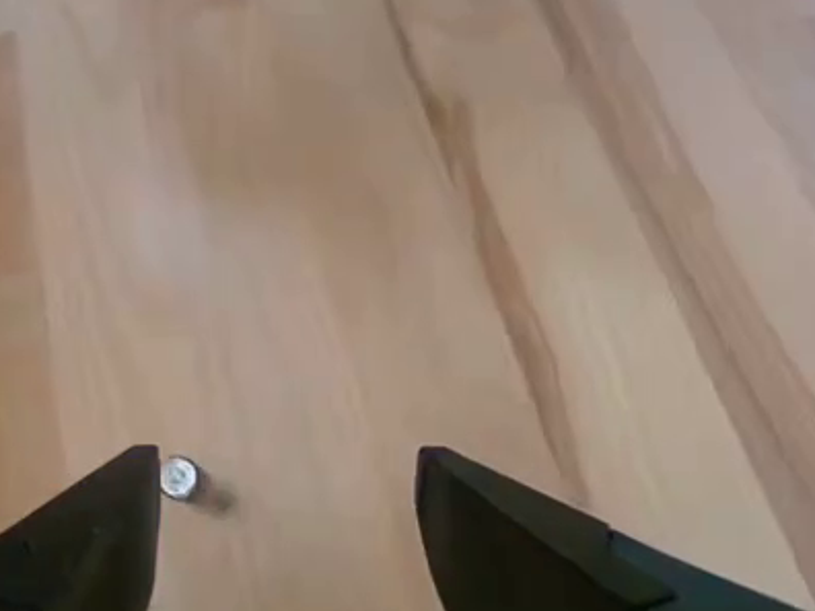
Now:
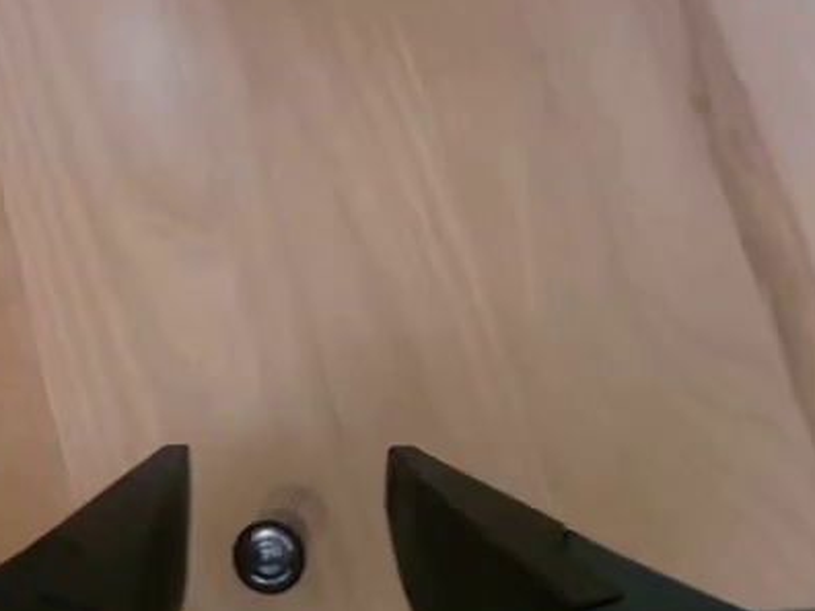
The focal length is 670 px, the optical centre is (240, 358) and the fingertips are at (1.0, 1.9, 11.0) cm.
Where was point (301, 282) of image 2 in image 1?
[232, 351]
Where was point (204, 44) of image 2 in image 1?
[184, 212]
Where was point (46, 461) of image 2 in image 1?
[52, 464]
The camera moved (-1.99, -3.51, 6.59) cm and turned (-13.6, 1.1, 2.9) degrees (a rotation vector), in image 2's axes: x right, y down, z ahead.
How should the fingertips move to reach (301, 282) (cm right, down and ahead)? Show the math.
Match in image 1: (232, 351)
Lens distortion: small
With the camera's turn undone = (232, 351) rotated by (13.6, -1.1, -2.9) degrees = (214, 189)
Parallax in y = 189 - 282 = -93 px
Pixels from centre = 189 - 358 = -169 px
Depth = (focal length * move down - pixels from centre * move ahead) / parallax = (670 * (-3.51) - (-169) * 6.59) / (-93) = (-2351.7 - (-1113.71)) / (-93) = -1237.99 / (-93) = 13.3 cm
Right of the camera = (x - centre x) * depth / focal length = (301 - 240) * 13.3 / 670 = 1.2 cm
Down from the camera = (y - centre y) * depth / focal length = (282 - 358) * 13.3 / 670 = -1.5 cm
From the fingertips = (right, down, depth) - fingertips = (1.2, -1.5, 13.3) - (1.0, 1.9, 11.0) = (0.2, -3.4, 2.3) cm
Would the fingertips close on that exact spot? no
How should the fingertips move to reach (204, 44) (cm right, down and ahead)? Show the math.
Match in image 1: (184, 212)
Lens distortion: small
With the camera's turn undone = (184, 212) rotated by (13.6, -1.1, -2.9) degrees = (153, 36)
Parallax in x = 153 - 204 = -51 px
Pixels from centre = 153 - 240 = -87 px
Depth = (focal length * move right - pixels from centre * move ahead) / parallax = (670 * (-1.99) - (-87) * 6.59) / (-51) = (-1333.3 - (-573.33)) / (-51) = -759.97 / (-51) = 14.9 cm
Right of the camera = (x - centre x) * depth / focal length = (204 - 240) * 14.9 / 670 = -0.8 cm
Down from the camera = (y - centre y) * depth / focal length = (44 - 358) * 14.9 / 670 = -7.0 cm
From the fingertips = (right, down, depth) - fingertips = (-0.8, -7.0, 14.9) - (1.0, 1.9, 11.0) = (-1.8, -8.9, 3.9) cm
Would the fingertips close on that exact spot? no
